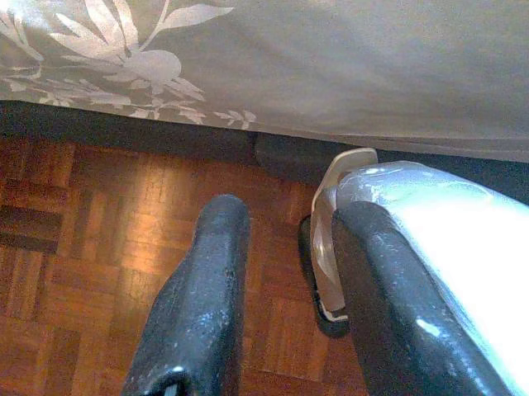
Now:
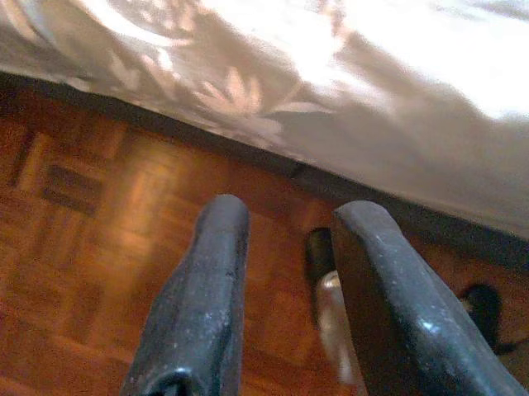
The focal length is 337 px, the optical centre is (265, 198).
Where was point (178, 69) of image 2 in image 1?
[21, 4]
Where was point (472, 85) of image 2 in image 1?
out of view
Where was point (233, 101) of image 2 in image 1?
[102, 33]
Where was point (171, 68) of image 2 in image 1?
[11, 6]
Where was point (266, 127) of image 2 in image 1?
[159, 65]
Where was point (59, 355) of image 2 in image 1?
out of view
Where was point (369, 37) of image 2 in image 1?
out of view
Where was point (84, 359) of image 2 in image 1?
out of view
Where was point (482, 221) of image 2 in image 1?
[491, 145]
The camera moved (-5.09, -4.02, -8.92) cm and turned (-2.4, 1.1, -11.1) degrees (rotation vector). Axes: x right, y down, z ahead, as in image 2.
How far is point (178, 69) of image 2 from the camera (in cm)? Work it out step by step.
Same point in image 1: (21, 4)
Lens distortion: small
With the camera's turn undone = (21, 4) rotated by (2.4, -1.1, 11.1) degrees = (49, -64)
Shift in y = -64 - 69 = -133 px
Pixels from centre = -64 - 198 = -262 px
Depth = (focal length * move down - pixels from centre * move ahead) / shift = (337 * (-4.02) - (-262) * (-8.92)) / (-133) = (-1354.74 - 2337.04) / (-133) = -3691.78 / (-133) = 27.8 cm
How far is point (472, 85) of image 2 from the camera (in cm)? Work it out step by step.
Same point in image 1: out of view, so can't triangulate
Estimated depth ≈ 22.7 cm
